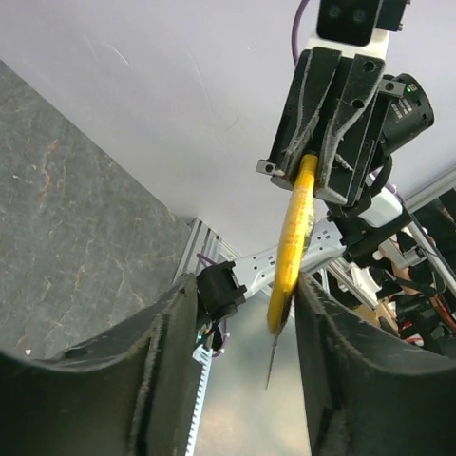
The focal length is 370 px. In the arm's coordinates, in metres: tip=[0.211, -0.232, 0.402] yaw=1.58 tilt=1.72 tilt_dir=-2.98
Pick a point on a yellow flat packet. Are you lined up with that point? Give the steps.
Yellow flat packet: at (290, 238)
Going straight down, the gripper lands at: (243, 277)
Offset right in the picture ≈ 0.003 m
Offset up in the picture ≈ 0.008 m
Picture right, in the arm's axes = (cos(yaw), sin(yaw)) = (cos(1.58), sin(1.58)) = (-0.009, 1.000)
Picture up, in the arm's axes = (-sin(yaw), cos(yaw)) = (-1.000, -0.009)
Move = offset right × picture right + offset up × picture up = 0.003 × (-0.009, 1.000) + 0.008 × (-1.000, -0.009) = (-0.008, 0.003) m
Target = tip + move = (0.211, -0.232) + (-0.008, 0.003) = (0.203, -0.229) m
Length of the move = √((-0.008)² + 0.003²) = 0.009 m
Lined up (within 0.02 m)? 0.009 < 0.02, so yes
